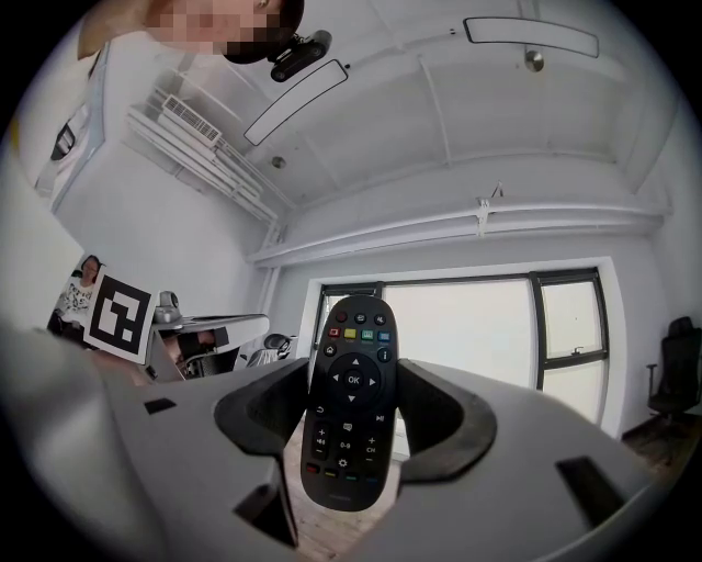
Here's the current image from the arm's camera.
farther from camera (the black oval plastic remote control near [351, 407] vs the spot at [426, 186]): the spot at [426, 186]
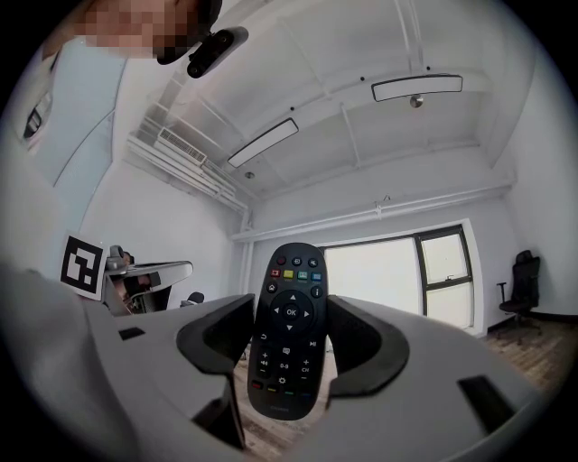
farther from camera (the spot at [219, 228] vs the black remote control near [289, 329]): the spot at [219, 228]
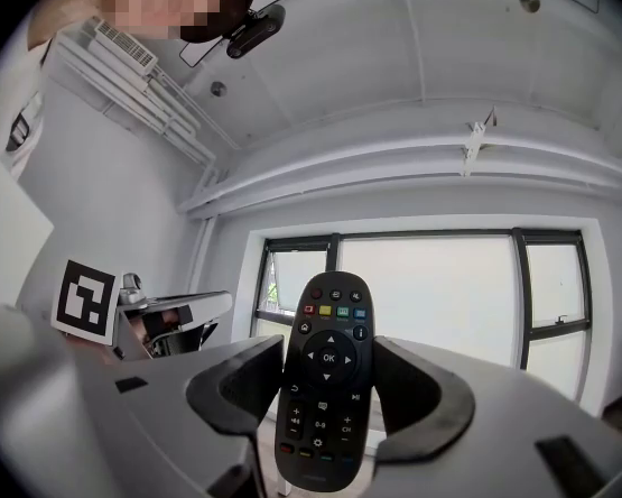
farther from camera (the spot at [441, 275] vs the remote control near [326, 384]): the spot at [441, 275]
